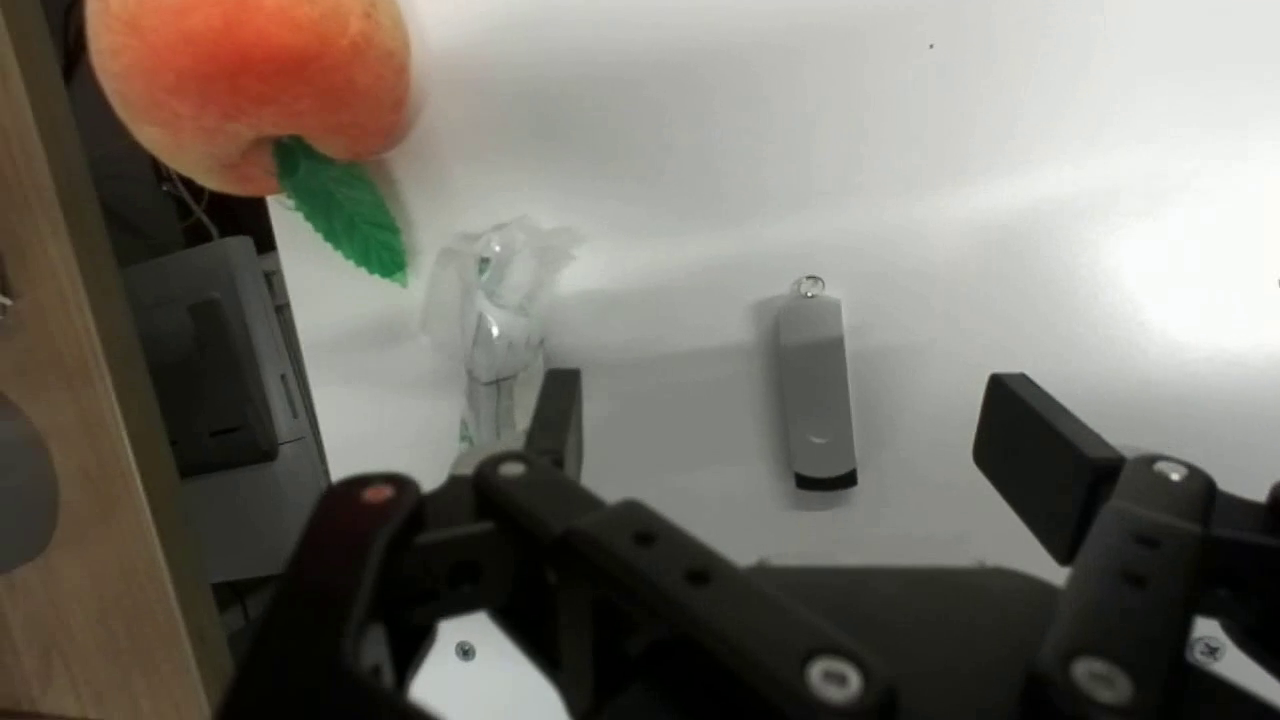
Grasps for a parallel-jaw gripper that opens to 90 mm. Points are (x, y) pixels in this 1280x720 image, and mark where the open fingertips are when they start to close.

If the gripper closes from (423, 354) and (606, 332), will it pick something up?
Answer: Yes

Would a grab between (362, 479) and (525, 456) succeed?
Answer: No

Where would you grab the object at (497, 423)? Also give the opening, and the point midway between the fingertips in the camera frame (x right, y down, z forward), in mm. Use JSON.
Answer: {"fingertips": [[441, 353], [579, 369]], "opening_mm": 45, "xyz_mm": [-41, 0, 223]}

